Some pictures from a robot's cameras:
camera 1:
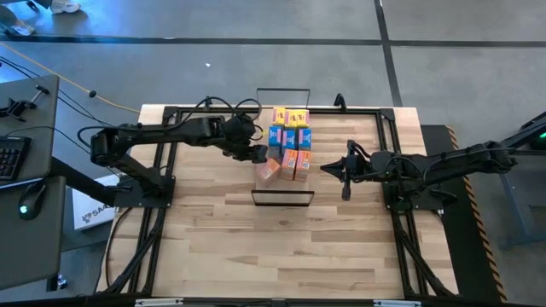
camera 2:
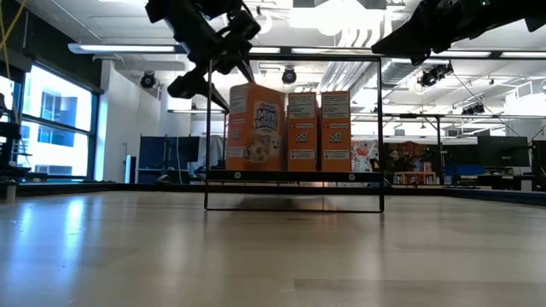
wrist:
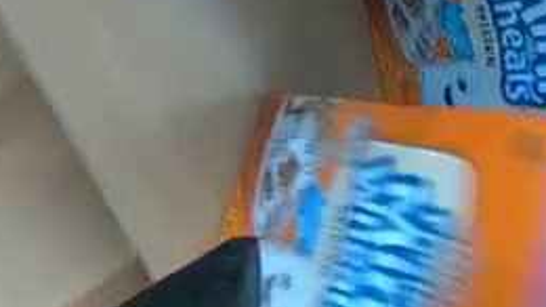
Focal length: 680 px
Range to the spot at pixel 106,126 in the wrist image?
7.9 in
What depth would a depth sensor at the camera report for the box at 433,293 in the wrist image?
5.5 in
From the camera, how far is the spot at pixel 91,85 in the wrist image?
7.8 in
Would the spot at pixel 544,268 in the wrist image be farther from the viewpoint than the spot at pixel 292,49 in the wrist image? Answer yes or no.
No
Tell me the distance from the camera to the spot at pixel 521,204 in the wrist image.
5.0 in
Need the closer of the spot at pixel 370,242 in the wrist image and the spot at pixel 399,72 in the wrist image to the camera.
The spot at pixel 370,242 in the wrist image
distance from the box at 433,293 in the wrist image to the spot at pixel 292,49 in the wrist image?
4.2 in
